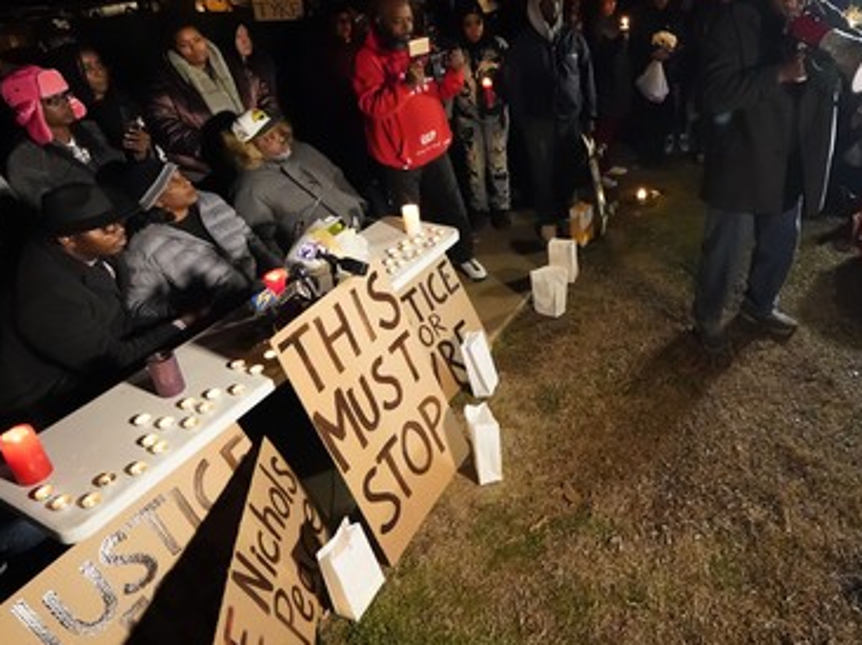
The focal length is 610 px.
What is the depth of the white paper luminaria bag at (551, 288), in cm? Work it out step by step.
Opposite edges: (548, 265), (548, 317)
Real span across the view ≈ 39.2 cm
Apparent span = 317 − 265 = 52 px
Depth = focal length × real span / apparent span = 610 × 39.2 / 52 = 459.8 cm
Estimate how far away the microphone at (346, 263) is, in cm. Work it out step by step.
Opposite edges: (317, 257), (368, 270)
Real span across the view ≈ 25.1 cm
Apparent span = √((368 − 317)² + (270 − 257)²) = 53 px
Depth = focal length × real span / apparent span = 610 × 25.1 / 53 = 288.9 cm
